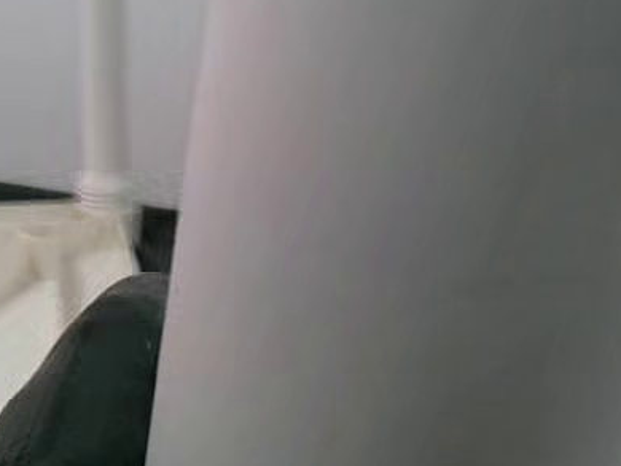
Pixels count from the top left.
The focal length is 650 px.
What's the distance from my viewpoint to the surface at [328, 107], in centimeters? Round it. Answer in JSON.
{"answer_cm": 6}

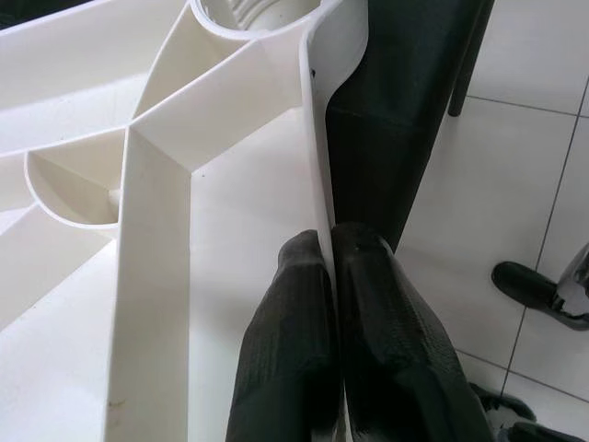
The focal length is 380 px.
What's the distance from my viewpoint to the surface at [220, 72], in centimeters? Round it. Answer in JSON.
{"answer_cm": 12}

